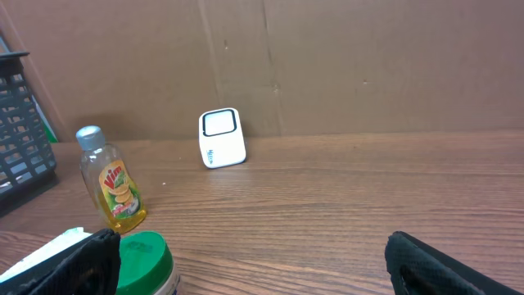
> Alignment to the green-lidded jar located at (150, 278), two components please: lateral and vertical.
left by 3.7 inches, then down by 4.9 inches
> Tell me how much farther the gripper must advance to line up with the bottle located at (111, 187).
approximately 9.8 inches
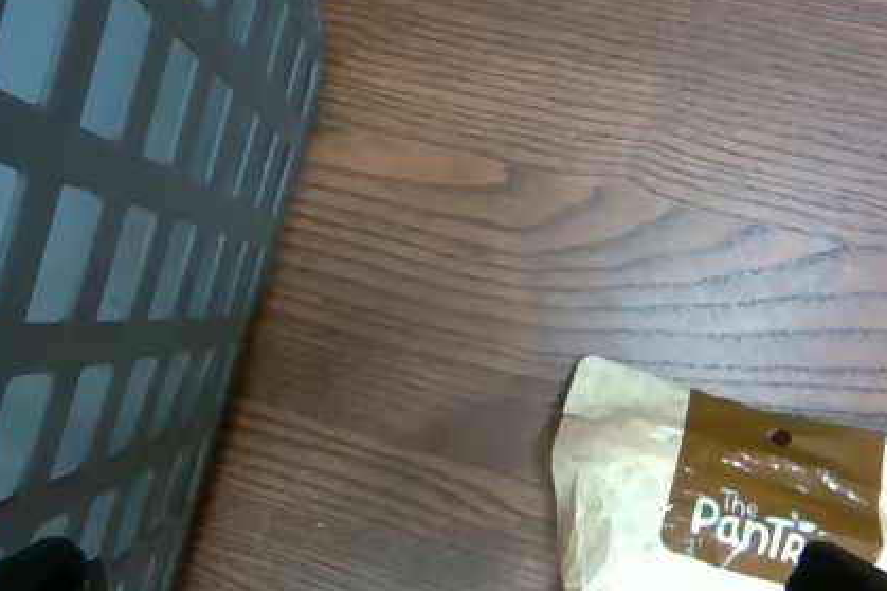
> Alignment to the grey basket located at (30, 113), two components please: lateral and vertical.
left by 2.5 inches, then up by 2.2 inches
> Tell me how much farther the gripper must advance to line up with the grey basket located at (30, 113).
approximately 1.9 inches
